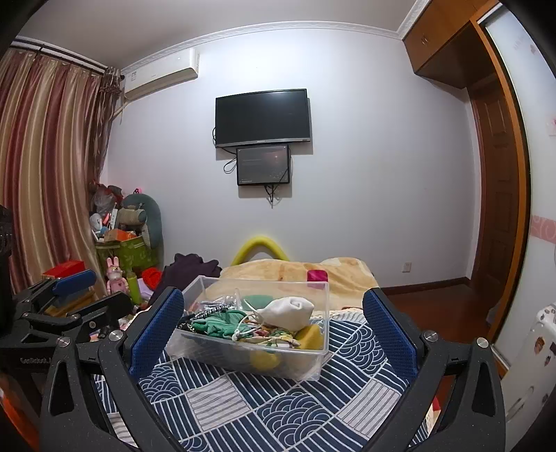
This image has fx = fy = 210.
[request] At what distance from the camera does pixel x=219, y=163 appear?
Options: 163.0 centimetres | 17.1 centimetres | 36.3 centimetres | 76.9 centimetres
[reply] 163.0 centimetres
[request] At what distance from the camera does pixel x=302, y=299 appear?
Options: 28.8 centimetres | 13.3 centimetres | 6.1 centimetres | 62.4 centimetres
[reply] 28.8 centimetres
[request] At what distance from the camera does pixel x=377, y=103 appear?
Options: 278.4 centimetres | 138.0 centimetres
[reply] 138.0 centimetres
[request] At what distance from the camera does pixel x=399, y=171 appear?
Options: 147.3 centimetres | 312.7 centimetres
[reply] 147.3 centimetres
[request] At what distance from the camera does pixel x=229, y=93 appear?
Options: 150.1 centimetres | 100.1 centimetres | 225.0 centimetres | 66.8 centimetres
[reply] 150.1 centimetres
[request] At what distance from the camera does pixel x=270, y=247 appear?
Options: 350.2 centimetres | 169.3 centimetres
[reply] 169.3 centimetres
